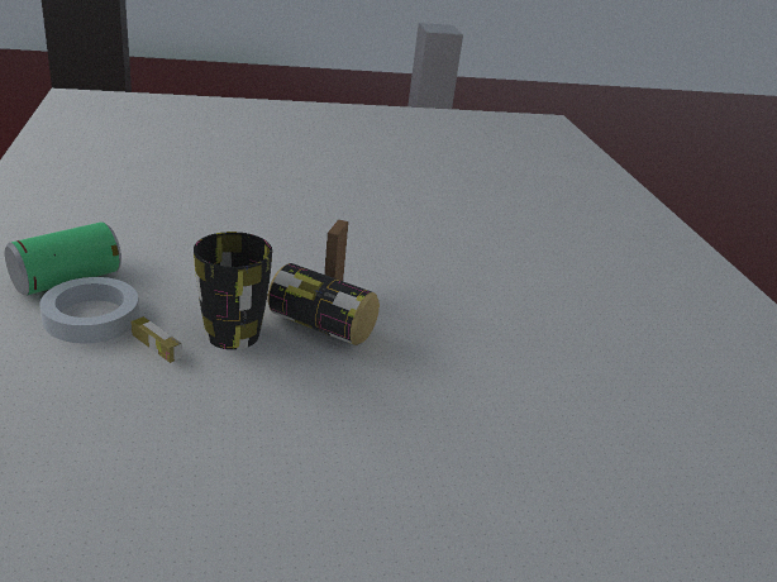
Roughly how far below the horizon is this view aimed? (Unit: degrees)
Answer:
30
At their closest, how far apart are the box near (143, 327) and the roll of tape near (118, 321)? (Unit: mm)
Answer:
10
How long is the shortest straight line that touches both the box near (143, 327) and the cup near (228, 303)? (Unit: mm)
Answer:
37
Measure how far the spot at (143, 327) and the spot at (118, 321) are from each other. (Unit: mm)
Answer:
31
